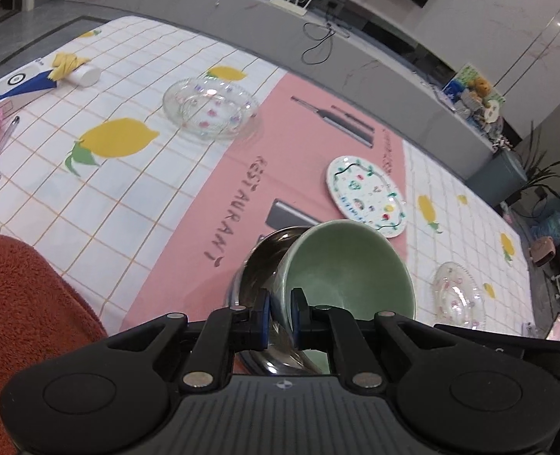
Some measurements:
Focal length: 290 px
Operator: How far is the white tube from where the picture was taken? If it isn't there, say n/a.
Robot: 29.0 centimetres.
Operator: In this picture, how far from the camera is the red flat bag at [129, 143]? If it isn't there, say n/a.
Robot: n/a
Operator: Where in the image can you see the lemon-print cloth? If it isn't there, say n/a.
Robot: [120, 185]
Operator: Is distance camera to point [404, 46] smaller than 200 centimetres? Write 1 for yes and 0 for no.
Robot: 1
